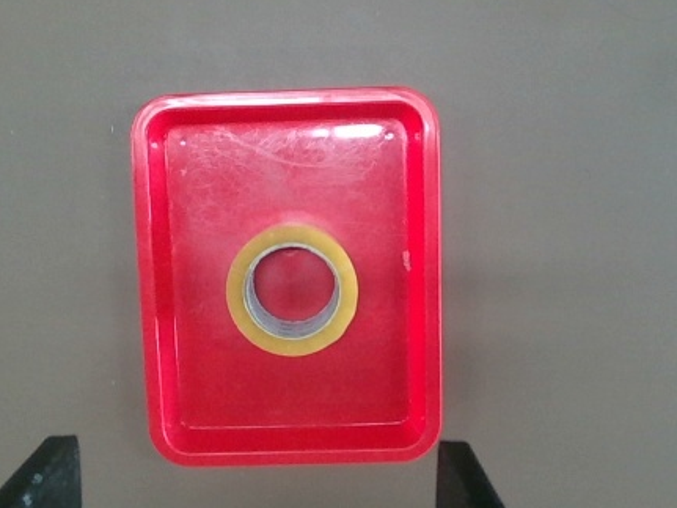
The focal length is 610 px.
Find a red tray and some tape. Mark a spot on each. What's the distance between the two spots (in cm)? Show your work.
Red tray: pixel (340, 164), depth ~ 55.3 cm
Tape: pixel (285, 337), depth ~ 52.3 cm
Difference across the image ~ 15.9 cm
Depth difference = 55.3 - 52.3 = 3.0 cm
Total distance = sqrt(difference across the image**2 + depth difference**2) = sqrt(15.9**2 + 3.0**2) = 16.2 cm
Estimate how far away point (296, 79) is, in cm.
54.8
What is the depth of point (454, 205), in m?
0.556
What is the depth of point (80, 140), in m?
0.556
